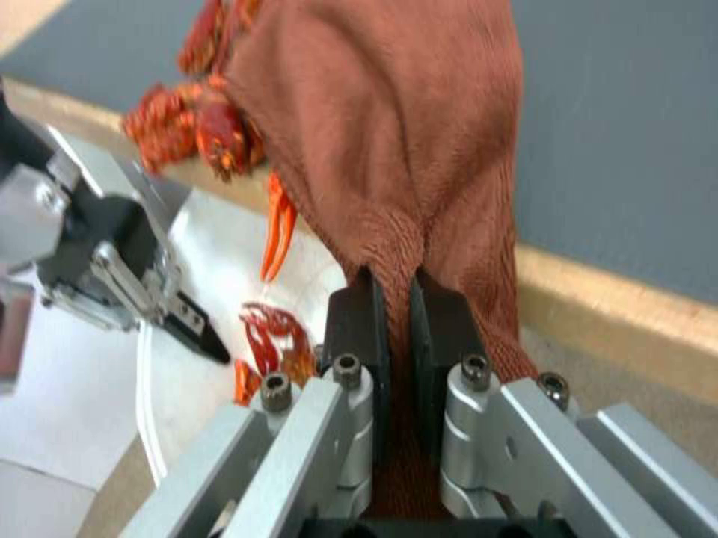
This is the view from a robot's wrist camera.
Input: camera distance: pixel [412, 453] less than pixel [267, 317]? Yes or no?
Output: yes
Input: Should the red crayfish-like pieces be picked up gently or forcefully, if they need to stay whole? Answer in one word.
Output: Gently
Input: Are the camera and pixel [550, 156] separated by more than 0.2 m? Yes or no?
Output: no
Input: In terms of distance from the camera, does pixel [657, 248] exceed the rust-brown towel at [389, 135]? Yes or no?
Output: no
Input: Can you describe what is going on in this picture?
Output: A robot gripper with black fingers is pinching a rust-brown cloth over the edge of a grey tabletop. Red crayfish-like pieces lie near the table's edge and on a pale surface below it. Another robot arm with a dark-tipped gripper reaches in from the left.
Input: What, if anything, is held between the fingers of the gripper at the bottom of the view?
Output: A rust-brown cloth
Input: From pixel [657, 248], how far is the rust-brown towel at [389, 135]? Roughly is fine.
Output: 0.09 m
